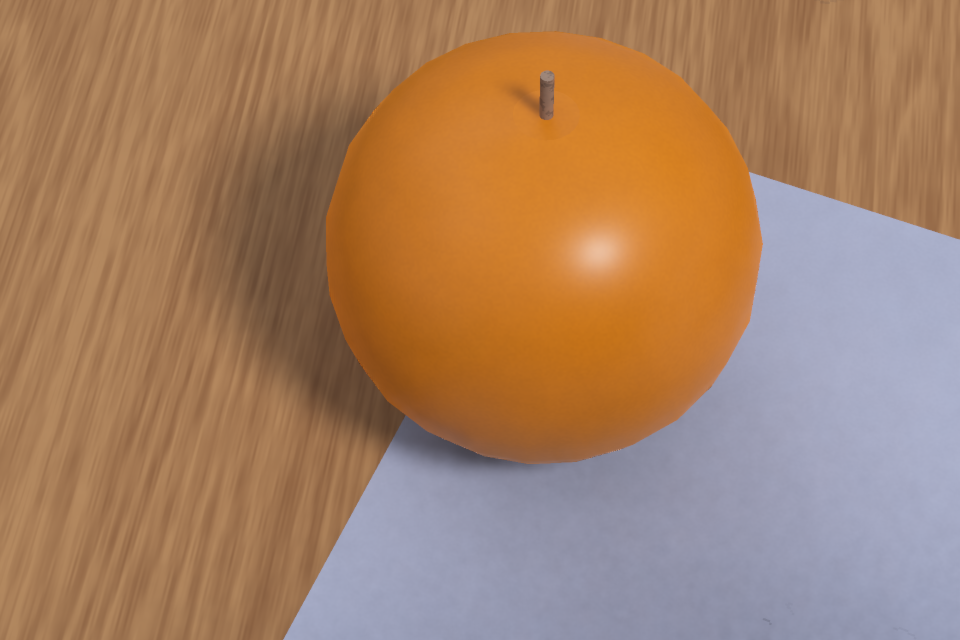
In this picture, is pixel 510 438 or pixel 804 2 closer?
pixel 510 438

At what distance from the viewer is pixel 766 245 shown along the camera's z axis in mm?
481

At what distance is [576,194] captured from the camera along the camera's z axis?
0.394m

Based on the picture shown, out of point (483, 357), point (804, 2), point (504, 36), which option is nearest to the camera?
point (483, 357)

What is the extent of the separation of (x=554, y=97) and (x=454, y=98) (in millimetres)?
18

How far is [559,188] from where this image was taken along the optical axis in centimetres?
39.4

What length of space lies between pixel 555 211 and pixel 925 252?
0.119 meters

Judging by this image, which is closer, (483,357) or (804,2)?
(483,357)

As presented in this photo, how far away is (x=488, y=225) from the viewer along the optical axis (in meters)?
0.394

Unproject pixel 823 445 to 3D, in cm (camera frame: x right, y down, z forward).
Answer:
(6.8, 2.5, 45.1)

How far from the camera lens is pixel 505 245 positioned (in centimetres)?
39.3

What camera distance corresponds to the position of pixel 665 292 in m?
0.398

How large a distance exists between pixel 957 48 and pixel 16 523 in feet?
0.770

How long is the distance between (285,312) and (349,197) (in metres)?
0.063

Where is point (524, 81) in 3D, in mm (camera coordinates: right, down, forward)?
(8, -43, 407)

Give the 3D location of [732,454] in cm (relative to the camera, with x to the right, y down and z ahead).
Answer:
(5.0, 2.7, 45.0)

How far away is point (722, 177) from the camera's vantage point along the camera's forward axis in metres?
0.409

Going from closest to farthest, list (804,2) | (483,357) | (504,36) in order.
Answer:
(483,357), (504,36), (804,2)

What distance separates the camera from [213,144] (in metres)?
0.499

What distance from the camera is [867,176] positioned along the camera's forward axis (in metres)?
0.492

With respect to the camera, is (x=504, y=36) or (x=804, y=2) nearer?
(x=504, y=36)

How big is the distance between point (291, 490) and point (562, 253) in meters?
0.087

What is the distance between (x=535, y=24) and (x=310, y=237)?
7.9cm
